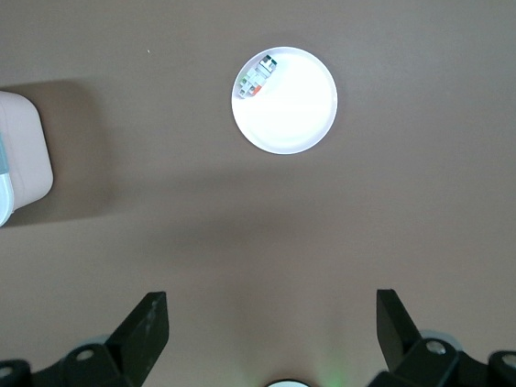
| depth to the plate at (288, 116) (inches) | 25.1 |
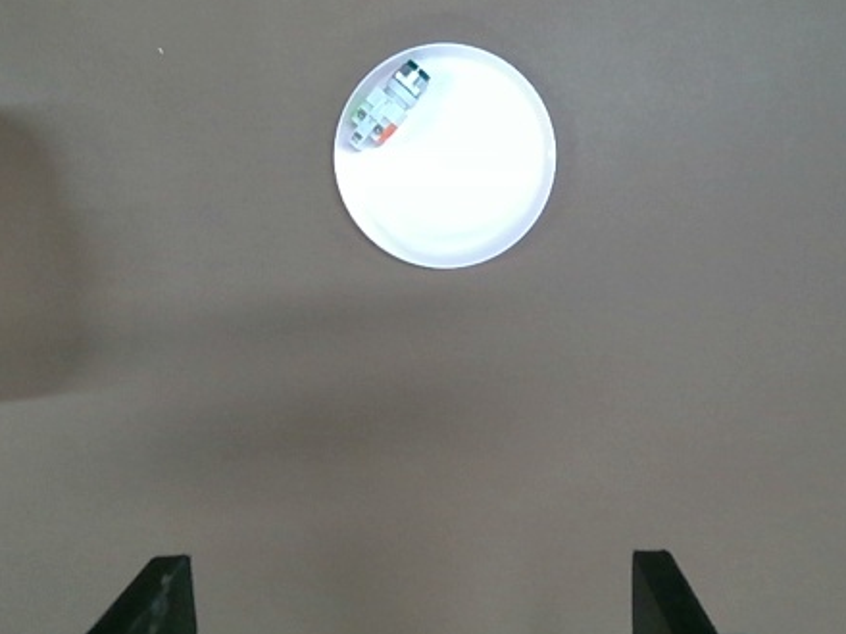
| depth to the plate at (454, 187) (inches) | 25.1 |
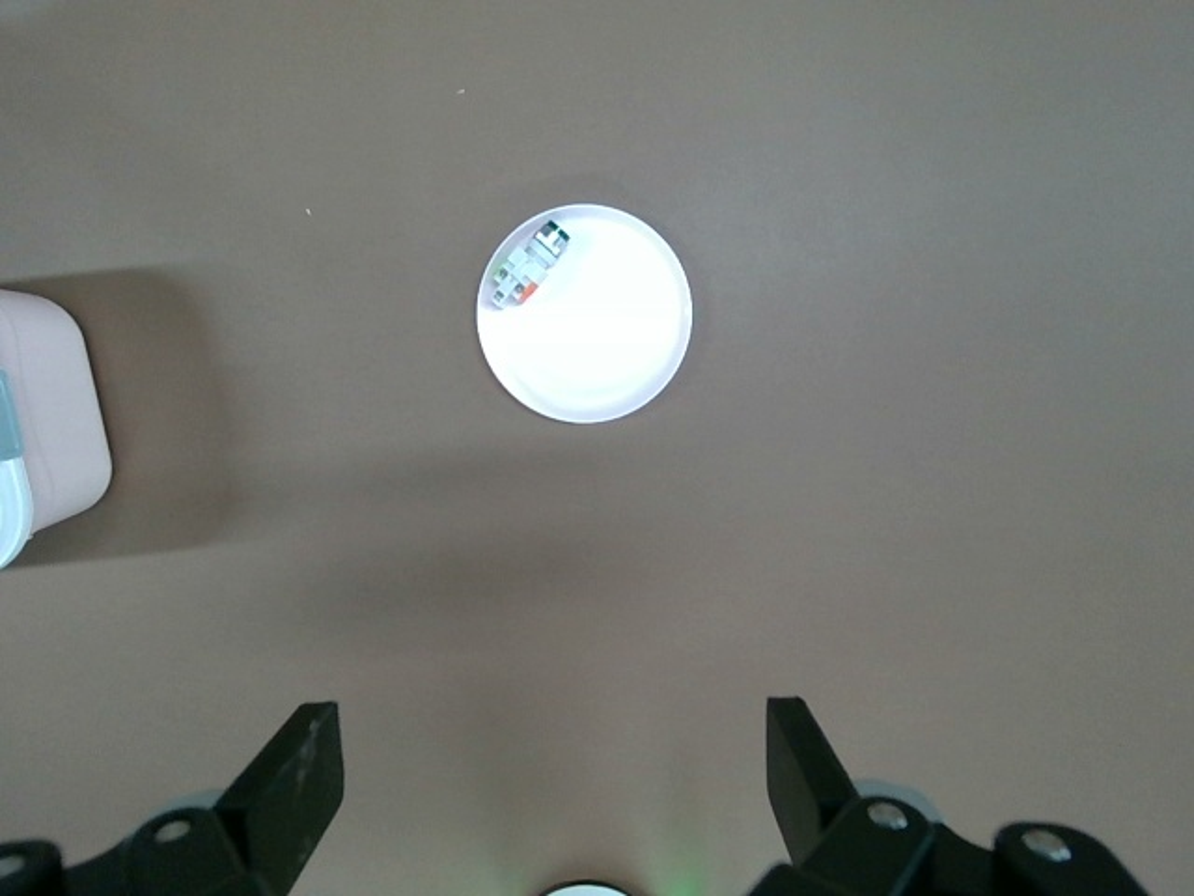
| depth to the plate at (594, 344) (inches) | 25.1 |
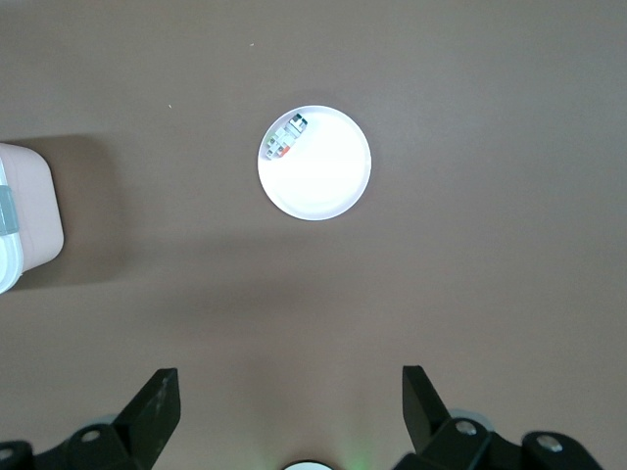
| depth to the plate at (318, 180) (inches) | 25.1 |
